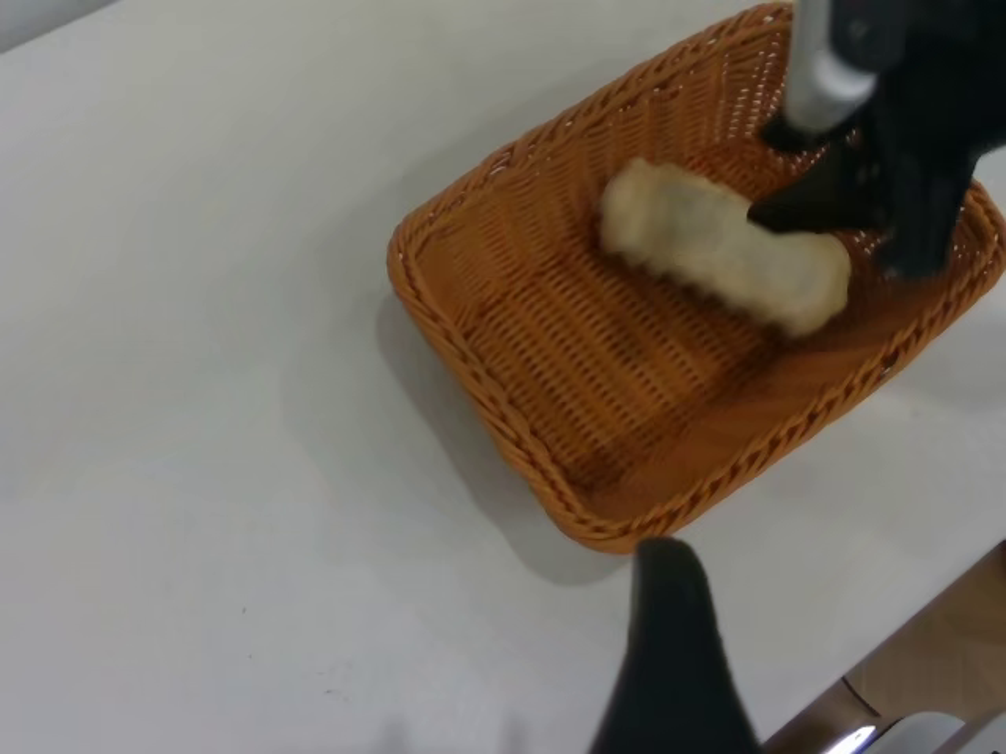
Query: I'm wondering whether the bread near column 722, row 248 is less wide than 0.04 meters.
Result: no
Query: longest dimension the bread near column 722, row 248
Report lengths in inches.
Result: around 6 inches
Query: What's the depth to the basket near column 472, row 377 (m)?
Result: around 0.43 meters
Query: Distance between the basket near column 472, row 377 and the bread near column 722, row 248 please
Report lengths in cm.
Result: around 17 centimeters
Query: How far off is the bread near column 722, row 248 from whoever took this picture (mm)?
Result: around 511 millimeters
